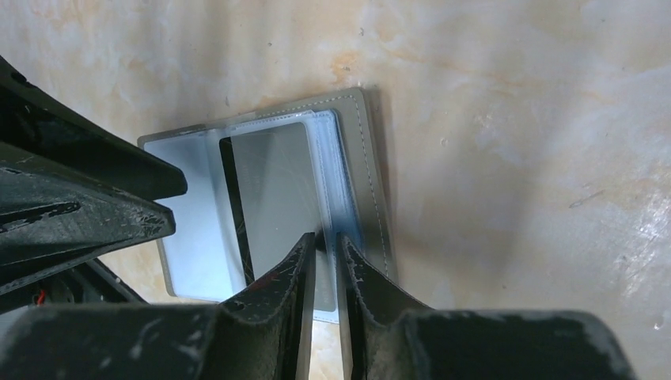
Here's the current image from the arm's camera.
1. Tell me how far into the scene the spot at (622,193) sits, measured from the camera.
101 mm.
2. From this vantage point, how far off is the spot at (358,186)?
143 mm.
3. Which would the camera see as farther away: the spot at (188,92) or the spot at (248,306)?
The spot at (188,92).
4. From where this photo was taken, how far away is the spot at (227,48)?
173 mm.
